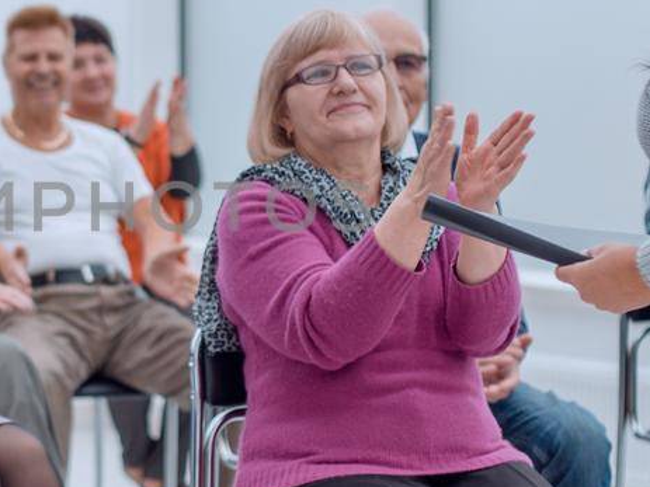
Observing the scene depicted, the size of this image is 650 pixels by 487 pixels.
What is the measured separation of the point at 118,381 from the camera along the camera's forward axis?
4.44m

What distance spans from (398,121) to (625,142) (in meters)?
2.33

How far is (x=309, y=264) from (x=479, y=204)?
288 millimetres

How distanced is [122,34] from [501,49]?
5.10 feet

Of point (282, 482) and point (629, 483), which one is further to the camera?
point (629, 483)

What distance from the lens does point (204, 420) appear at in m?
3.04

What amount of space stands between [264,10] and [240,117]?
1.06 feet

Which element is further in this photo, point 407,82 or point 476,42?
point 476,42

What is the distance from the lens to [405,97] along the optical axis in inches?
154

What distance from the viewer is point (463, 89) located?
228 inches

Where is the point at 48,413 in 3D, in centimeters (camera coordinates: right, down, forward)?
(-50, 31, 393)

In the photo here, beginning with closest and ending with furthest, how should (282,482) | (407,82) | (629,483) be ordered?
(282,482) → (407,82) → (629,483)

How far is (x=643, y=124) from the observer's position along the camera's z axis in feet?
7.57

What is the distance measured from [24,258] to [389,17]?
99cm

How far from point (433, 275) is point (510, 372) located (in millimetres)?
788

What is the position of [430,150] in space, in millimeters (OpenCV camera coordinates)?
(114, -101, 2389)

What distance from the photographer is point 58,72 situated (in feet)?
15.3

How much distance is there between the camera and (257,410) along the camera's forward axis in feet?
9.40

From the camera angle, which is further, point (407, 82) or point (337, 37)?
point (407, 82)

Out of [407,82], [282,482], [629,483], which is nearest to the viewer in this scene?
[282,482]

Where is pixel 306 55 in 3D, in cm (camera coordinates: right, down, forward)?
(-2, -25, 291)

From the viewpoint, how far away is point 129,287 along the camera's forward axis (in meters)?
4.48

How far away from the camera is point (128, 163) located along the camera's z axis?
188 inches
